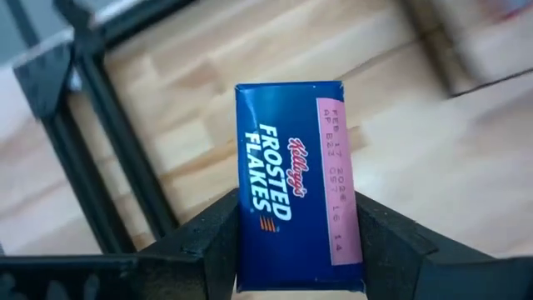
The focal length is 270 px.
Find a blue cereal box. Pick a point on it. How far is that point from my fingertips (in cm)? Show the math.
Where the fingertips would meet: pixel (293, 199), depth ≈ 11.0 cm
Blue cereal box: pixel (297, 183), depth ≈ 8.5 cm
Ahead = object depth - fingertip depth = 8.5 - 11.0 = -2.5 cm
Right of the fingertips ≈ -0.1 cm
Down from the fingertips ≈ -0.9 cm
Distance = √(ahead² + right² + down²) = √((-2.5)² + (-0.1)² + (-0.9)²) = 2.7 cm
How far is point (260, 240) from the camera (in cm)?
8.3
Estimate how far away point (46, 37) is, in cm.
26.6
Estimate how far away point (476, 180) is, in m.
0.251
